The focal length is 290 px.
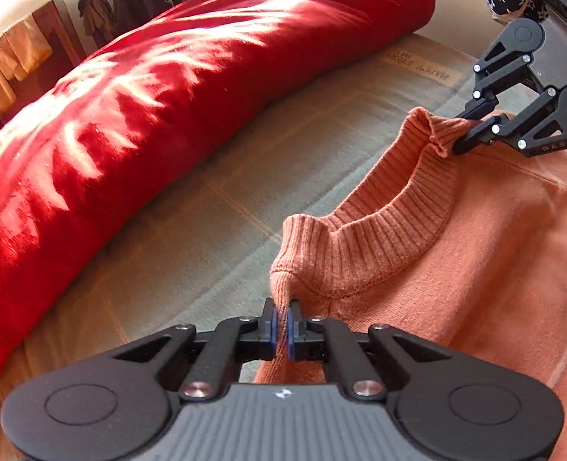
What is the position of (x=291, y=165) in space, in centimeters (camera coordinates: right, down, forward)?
(0.7, -6.4, 27.6)

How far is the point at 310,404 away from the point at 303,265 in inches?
4.26

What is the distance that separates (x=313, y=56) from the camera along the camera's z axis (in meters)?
0.312

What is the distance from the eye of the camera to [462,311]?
152 millimetres

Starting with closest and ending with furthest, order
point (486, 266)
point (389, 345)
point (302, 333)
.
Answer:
point (389, 345) < point (302, 333) < point (486, 266)

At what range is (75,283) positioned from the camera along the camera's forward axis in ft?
0.775

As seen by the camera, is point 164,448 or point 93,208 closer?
point 164,448

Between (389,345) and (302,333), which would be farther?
(302,333)

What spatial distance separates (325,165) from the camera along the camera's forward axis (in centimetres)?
27.0

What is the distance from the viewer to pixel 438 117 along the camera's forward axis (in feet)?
0.623

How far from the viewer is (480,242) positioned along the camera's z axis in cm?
17.1

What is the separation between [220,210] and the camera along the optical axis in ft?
0.844

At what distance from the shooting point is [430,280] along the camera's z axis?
0.167 metres

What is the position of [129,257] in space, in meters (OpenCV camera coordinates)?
(-0.146, 0.025, 0.243)

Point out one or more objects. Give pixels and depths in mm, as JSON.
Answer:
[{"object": "grey-green plaid bed cover", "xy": [228, 193], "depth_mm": 267}, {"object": "red duvet", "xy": [132, 111], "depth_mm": 230}, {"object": "ribbed collar", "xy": [394, 223], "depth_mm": 184}, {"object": "salmon-pink knit sweater", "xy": [460, 285], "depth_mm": 158}]

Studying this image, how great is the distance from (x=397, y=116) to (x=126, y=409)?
1.151ft

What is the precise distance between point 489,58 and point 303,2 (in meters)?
0.269

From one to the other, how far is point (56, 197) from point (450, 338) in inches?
12.62
